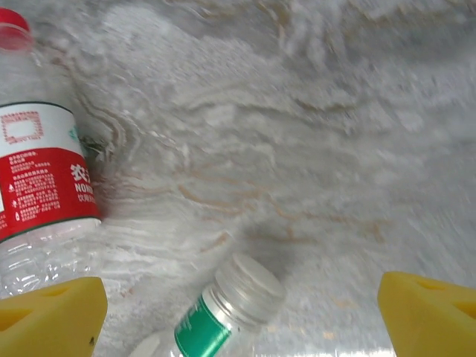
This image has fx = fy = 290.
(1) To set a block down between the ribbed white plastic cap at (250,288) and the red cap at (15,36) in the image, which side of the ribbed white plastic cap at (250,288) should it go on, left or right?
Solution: Left.
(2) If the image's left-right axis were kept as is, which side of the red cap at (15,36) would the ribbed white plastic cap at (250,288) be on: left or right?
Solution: Right.
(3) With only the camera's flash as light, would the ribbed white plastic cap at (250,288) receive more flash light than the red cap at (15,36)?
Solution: Yes.
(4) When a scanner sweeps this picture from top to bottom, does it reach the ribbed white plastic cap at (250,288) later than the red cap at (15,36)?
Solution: Yes.
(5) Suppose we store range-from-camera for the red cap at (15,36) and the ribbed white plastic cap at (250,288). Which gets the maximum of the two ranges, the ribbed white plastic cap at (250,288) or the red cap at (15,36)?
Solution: The red cap.
